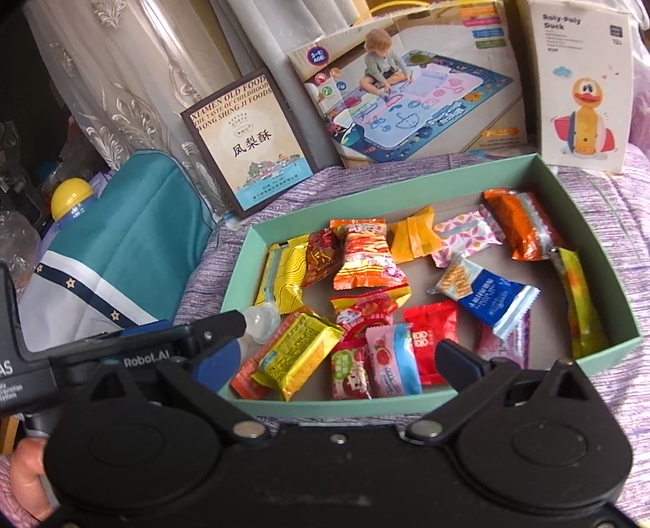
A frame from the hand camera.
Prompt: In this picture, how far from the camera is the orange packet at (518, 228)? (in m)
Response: 0.266

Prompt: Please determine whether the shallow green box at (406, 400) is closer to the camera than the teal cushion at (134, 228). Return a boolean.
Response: True

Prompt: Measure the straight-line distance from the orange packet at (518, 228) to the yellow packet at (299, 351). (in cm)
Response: 24.7

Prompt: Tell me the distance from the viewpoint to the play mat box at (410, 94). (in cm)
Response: 36.7

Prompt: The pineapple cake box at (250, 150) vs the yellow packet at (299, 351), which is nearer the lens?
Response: yellow packet

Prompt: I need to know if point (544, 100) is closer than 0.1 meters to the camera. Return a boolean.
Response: False

